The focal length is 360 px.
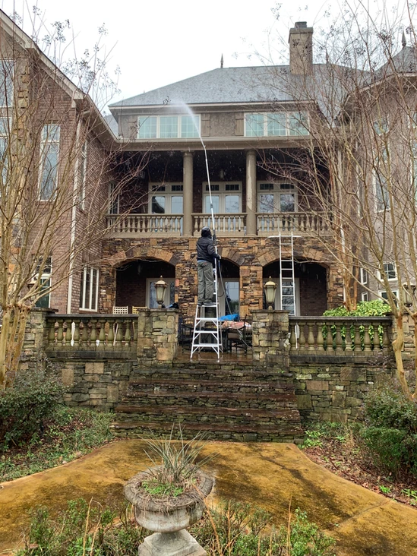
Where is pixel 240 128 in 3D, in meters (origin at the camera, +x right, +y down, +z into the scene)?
(1.39, -6.52, 15.73)

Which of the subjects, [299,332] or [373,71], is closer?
[373,71]

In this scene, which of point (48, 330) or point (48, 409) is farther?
point (48, 330)

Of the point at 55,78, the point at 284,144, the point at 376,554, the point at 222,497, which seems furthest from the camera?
the point at 284,144

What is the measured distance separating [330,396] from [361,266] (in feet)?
9.18

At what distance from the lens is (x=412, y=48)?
565 cm

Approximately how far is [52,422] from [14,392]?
4.38ft

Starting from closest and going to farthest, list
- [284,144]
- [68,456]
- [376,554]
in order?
1. [376,554]
2. [68,456]
3. [284,144]

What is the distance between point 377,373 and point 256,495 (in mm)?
4336

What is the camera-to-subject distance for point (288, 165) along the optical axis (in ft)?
46.0

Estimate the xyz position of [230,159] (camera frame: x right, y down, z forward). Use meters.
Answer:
(0.92, -4.96, 15.12)

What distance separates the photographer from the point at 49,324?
8352mm

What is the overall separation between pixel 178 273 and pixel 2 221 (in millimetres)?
8175

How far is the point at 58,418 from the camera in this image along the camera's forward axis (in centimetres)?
675

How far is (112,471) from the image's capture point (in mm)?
4770

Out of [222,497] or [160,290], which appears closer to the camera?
[222,497]

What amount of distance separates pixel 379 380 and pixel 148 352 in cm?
474

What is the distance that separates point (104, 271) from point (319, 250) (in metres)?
8.25

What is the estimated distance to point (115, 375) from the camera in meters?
7.88

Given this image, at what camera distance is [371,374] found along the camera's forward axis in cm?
734

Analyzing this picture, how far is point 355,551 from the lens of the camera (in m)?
3.14

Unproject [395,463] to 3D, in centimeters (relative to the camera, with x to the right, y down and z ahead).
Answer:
(242, 241, 467)

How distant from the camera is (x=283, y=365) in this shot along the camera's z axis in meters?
7.37
